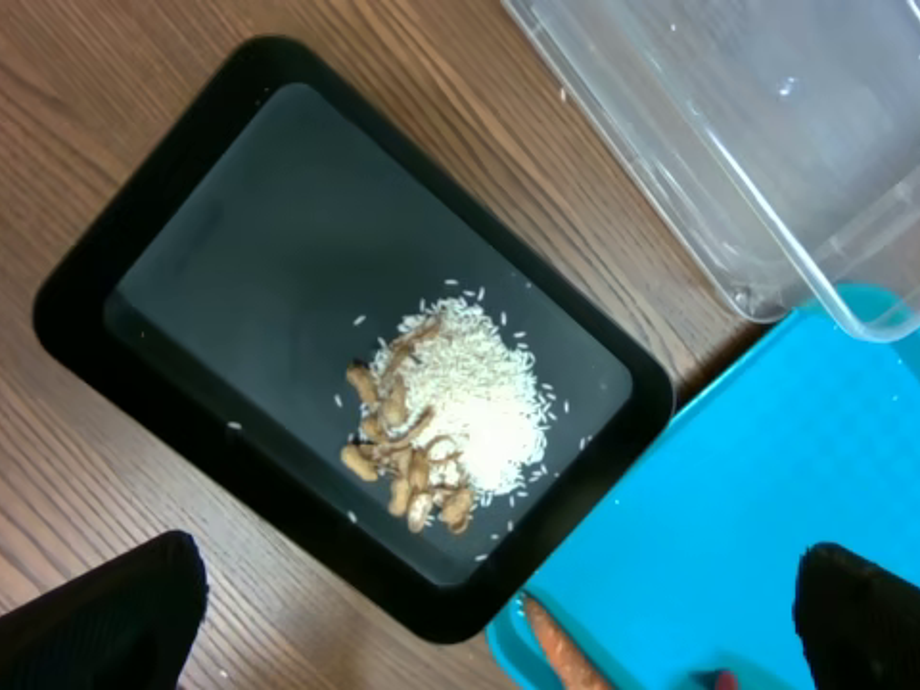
Q1. How far am I from the black tray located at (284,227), measured at the fingertips? Use centimetres. Leave out the unit.
A1. 27

